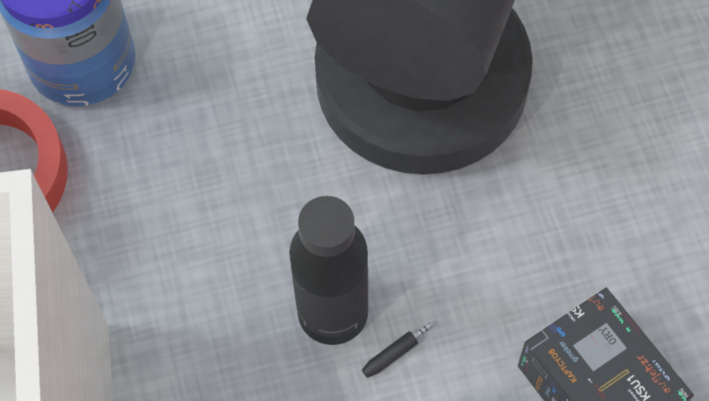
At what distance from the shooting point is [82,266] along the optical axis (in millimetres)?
897

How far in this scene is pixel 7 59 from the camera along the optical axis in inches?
37.80

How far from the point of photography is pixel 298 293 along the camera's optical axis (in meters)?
0.82

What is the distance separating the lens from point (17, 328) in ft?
2.12

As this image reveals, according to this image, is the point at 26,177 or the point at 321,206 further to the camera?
the point at 321,206

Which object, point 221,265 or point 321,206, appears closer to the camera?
point 321,206

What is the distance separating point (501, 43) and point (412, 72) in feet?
0.39

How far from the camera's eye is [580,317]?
82.9 cm

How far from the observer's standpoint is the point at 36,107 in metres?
0.92

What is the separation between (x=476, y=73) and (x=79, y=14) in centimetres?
24.2

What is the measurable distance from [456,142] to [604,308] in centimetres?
14.1

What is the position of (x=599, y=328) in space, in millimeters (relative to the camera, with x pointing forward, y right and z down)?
(826, 141, 74)

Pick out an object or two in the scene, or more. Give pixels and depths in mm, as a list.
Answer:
- bottle (329, 271): 776 mm

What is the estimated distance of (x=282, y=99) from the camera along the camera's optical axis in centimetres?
94.5

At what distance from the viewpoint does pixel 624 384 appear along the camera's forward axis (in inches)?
31.97

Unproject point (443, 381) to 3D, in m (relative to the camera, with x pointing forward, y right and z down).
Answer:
(0.863, 0.054, 0.109)

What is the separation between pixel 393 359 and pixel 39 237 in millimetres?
262

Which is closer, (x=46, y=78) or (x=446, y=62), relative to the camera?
(x=446, y=62)
